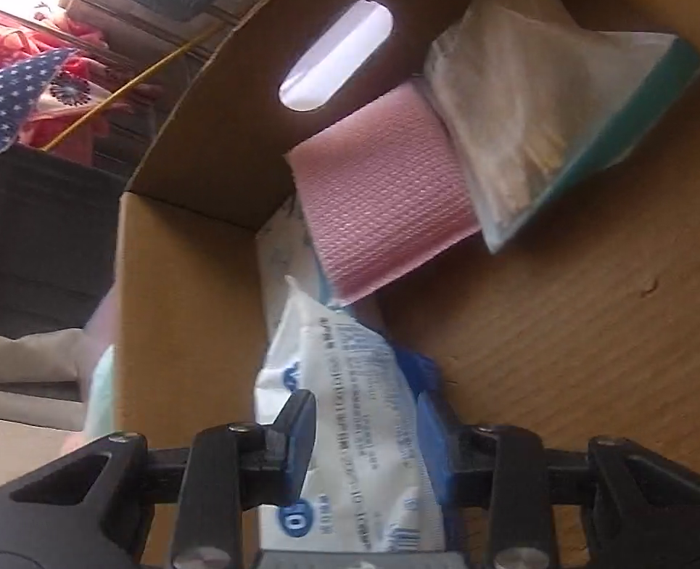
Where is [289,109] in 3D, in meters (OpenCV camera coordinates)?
(-0.034, -0.097, 0.290)

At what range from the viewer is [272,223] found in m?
0.343

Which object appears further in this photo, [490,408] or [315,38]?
[315,38]

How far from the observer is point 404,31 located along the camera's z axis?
0.259 meters

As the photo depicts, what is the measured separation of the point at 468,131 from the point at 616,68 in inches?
2.92

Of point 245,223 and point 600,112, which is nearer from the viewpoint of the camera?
point 600,112

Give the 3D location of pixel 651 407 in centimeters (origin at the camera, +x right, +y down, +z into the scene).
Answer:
(10.6, 4.4, 16.6)

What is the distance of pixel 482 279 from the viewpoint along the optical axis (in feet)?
0.774

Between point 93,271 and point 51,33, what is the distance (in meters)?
0.913

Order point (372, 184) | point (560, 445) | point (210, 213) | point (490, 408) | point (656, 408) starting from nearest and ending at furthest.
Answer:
1. point (656, 408)
2. point (560, 445)
3. point (490, 408)
4. point (372, 184)
5. point (210, 213)

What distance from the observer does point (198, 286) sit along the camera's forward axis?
303 millimetres

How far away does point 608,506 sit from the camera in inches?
2.77

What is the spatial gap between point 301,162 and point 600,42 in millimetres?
166

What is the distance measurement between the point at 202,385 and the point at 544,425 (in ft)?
0.546

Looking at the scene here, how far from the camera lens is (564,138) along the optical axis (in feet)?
0.622

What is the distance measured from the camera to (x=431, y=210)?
0.233m

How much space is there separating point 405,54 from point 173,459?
0.246 m

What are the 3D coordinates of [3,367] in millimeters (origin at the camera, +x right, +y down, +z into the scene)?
(-484, 117, 641)

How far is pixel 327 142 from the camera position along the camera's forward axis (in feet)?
0.921

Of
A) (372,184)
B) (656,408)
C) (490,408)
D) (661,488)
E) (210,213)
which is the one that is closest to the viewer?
(661,488)

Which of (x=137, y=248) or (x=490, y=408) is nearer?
(x=490, y=408)

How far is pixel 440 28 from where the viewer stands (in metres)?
0.260

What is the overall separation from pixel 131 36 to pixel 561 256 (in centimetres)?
156.1
